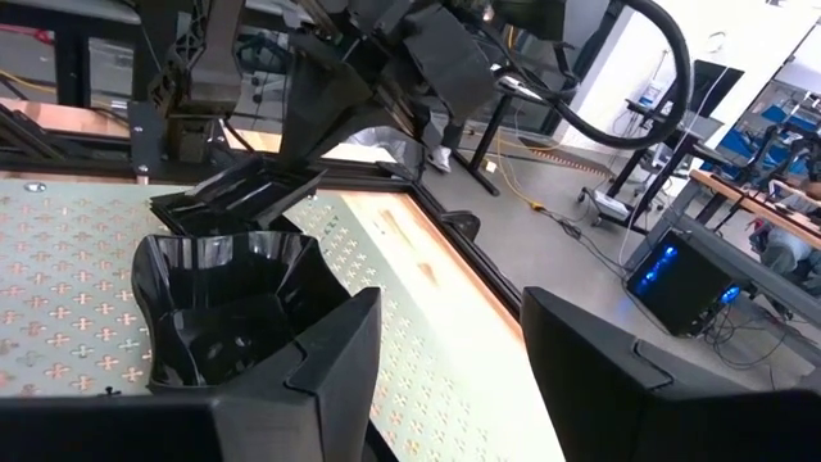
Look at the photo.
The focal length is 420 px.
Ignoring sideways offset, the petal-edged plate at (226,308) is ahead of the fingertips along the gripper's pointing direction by 9.5cm.
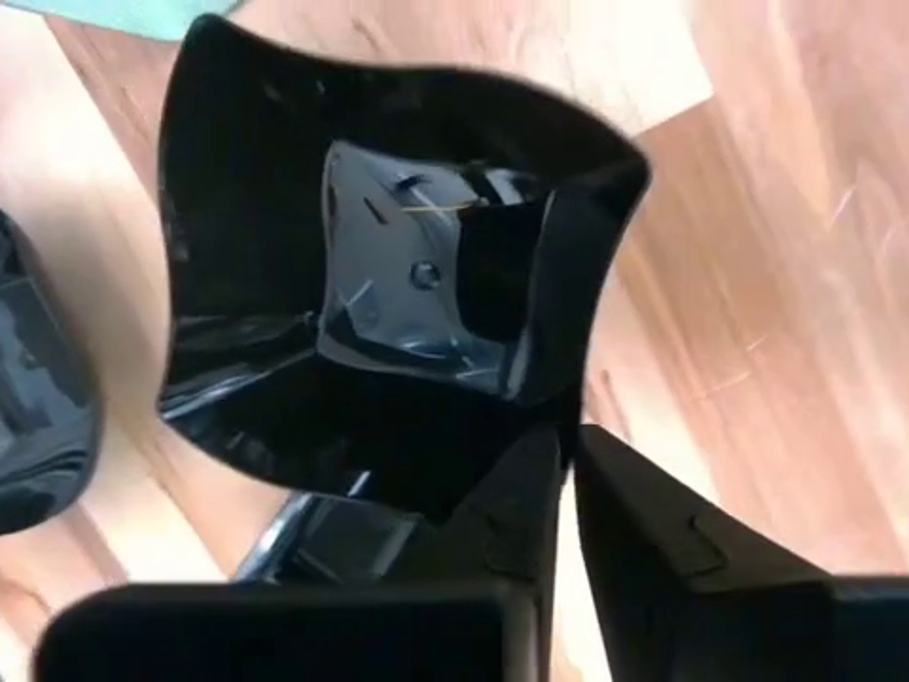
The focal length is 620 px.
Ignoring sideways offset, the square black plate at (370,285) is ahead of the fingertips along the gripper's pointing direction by 2.8cm.
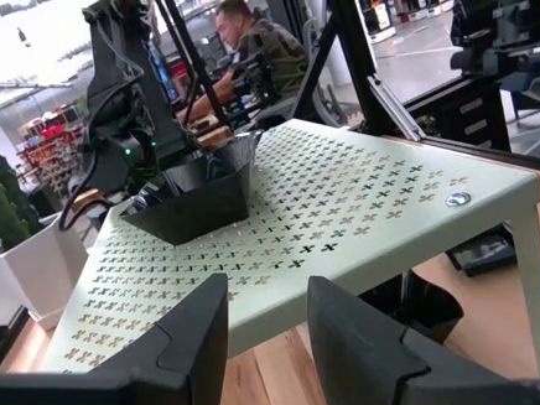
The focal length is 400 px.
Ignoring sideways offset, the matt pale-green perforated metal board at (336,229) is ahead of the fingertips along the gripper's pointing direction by 9.7cm.
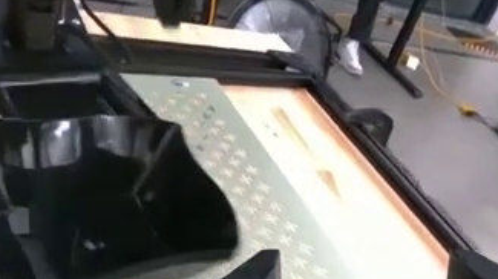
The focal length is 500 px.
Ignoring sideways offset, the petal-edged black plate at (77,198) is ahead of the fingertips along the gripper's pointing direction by 10.9cm.
